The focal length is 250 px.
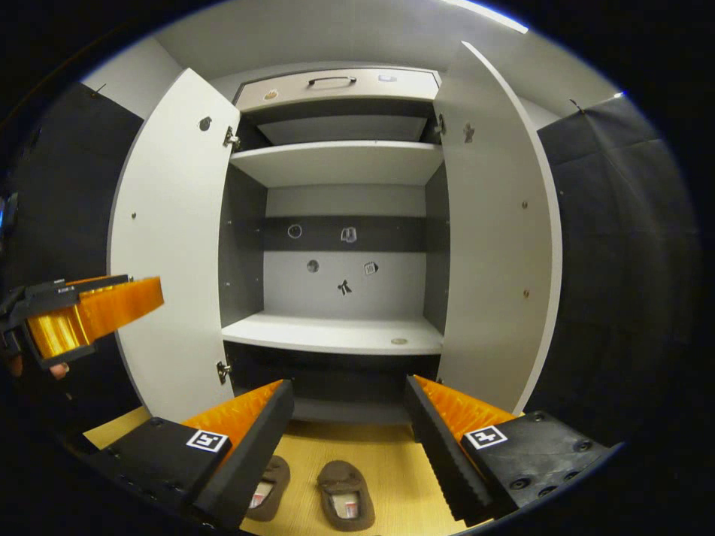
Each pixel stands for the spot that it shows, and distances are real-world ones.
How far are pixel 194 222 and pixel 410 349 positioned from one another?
483 millimetres

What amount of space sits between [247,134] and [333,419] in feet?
2.696

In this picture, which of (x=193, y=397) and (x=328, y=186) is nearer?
(x=193, y=397)

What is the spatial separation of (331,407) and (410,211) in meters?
0.627

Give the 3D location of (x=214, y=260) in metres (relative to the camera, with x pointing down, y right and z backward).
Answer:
(-0.020, -0.292, -0.429)

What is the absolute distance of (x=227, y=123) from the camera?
39.9cm

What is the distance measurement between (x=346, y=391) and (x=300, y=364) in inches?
8.13

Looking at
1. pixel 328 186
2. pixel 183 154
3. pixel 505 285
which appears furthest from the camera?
pixel 328 186

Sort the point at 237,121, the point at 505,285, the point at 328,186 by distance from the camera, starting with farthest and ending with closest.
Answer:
the point at 328,186
the point at 237,121
the point at 505,285

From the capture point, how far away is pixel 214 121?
1.146 feet

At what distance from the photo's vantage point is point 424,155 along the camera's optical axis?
468 millimetres

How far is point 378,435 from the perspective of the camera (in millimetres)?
476

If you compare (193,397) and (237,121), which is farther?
(237,121)

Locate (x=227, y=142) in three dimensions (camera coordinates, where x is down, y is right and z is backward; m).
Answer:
(-0.332, -0.293, -0.418)

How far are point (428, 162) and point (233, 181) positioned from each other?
1.548 ft

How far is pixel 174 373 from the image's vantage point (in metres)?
0.268

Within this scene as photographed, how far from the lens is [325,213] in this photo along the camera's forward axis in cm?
68.7

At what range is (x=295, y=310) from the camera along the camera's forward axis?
692 mm

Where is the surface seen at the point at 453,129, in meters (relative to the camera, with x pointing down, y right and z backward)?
(-0.294, 0.183, -0.351)

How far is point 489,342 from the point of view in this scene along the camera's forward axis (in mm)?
258

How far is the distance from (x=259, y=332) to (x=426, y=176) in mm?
608

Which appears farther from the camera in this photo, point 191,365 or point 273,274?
point 273,274

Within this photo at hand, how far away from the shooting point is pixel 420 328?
1.792 ft
